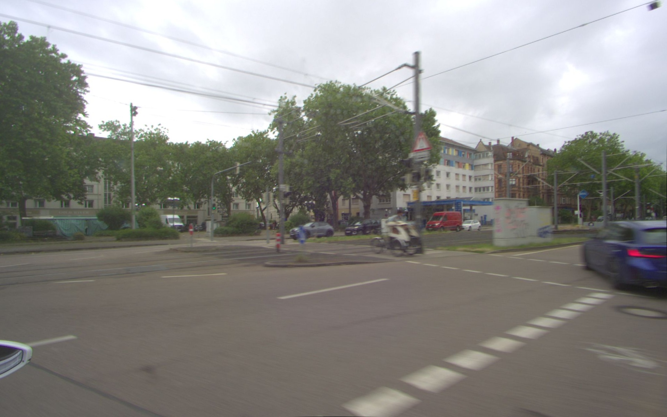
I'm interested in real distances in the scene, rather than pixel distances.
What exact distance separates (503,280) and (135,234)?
29893 millimetres

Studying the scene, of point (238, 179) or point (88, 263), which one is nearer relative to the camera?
point (88, 263)

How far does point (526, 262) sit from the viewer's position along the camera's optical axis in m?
11.3

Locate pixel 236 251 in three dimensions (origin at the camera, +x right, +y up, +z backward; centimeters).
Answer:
(-445, -161, -1555)

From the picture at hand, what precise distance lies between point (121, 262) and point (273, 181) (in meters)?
54.7

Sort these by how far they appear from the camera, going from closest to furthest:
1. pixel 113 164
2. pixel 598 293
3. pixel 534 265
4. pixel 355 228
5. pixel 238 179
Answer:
pixel 598 293
pixel 534 265
pixel 355 228
pixel 113 164
pixel 238 179

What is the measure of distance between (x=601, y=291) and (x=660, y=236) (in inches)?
58.8

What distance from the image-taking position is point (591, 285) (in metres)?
7.80

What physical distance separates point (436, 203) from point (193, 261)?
59022 millimetres

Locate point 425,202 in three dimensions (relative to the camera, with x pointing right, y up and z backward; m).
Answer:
(17.93, 2.39, -67.21)

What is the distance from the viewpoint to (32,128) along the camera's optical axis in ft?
78.9

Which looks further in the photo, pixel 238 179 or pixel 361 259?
pixel 238 179

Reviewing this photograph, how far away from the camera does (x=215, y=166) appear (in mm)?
61319

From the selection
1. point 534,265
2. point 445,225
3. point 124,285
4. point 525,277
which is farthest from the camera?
point 445,225

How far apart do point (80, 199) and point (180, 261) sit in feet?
241

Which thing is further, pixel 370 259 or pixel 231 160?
pixel 231 160

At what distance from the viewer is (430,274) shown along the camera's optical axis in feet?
29.1

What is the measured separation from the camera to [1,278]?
8.41 m

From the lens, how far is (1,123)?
90.5 ft

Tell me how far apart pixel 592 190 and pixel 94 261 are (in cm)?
9468

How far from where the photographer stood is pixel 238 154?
64.7m

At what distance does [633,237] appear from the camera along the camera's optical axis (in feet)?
25.4

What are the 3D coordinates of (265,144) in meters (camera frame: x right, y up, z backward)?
(-12.70, 12.49, -62.93)
